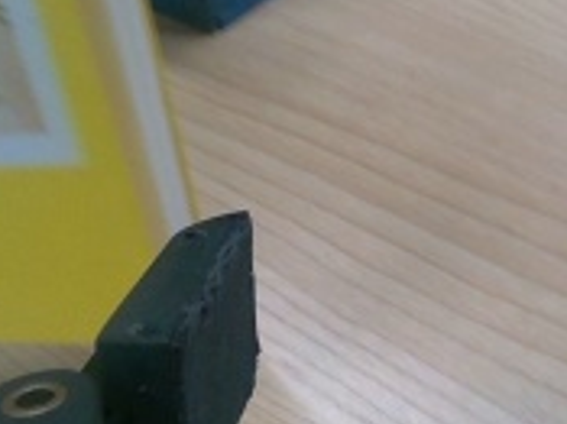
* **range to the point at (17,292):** 6.0in
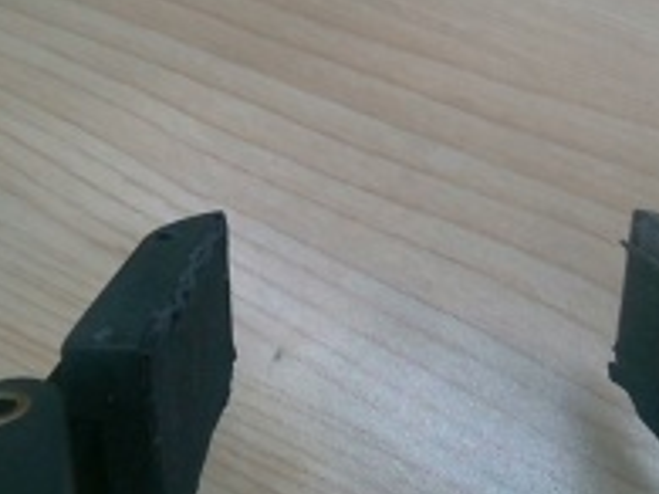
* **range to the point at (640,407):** 4.3in
